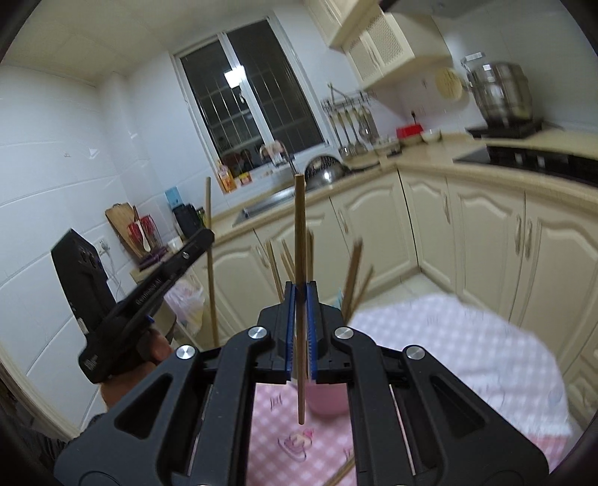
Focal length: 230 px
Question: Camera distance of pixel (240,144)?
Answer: 1.65 meters.

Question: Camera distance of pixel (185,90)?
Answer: 1.43 meters.

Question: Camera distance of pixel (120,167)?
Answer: 1.25 meters.

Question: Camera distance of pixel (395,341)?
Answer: 0.33 meters.

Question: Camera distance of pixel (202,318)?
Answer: 1.23 meters.

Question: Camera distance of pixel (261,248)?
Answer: 1.21 meters.

